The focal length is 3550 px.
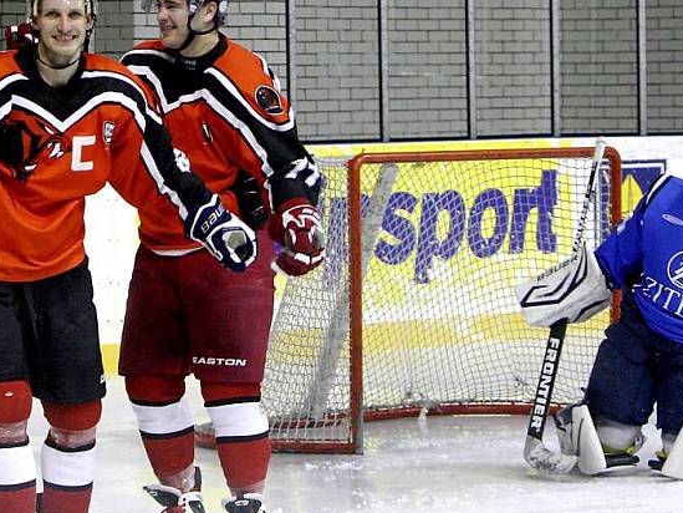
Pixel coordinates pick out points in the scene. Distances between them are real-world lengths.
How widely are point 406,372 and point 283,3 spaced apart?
539cm

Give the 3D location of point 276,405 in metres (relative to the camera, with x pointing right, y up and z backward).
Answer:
(-0.22, -0.51, -12.17)

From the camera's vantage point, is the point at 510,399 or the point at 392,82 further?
the point at 392,82

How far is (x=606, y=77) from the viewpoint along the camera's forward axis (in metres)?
24.6

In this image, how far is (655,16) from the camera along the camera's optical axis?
24.4m

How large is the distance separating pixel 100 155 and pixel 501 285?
747 centimetres

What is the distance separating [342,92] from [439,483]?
1216 cm

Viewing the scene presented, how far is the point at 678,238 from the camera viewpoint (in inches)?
412

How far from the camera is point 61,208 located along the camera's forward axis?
24.7 ft

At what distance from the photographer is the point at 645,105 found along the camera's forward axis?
19277 mm

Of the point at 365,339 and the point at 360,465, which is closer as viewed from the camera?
the point at 360,465

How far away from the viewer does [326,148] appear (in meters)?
16.7

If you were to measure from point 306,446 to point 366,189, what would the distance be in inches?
97.3

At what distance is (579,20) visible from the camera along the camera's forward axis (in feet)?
82.6

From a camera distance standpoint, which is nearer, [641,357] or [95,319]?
[95,319]

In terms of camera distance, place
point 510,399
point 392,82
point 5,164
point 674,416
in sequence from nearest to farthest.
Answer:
point 5,164
point 674,416
point 510,399
point 392,82

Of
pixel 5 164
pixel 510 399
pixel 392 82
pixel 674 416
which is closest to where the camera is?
pixel 5 164

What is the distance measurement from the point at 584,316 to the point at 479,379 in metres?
3.10

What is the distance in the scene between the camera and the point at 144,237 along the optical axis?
840cm

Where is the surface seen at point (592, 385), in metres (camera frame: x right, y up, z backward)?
(0.77, -0.39, -10.90)

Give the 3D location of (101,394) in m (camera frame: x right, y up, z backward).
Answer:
(-0.53, -0.30, -7.81)

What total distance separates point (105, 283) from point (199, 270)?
690 centimetres

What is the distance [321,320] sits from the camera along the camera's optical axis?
40.0ft
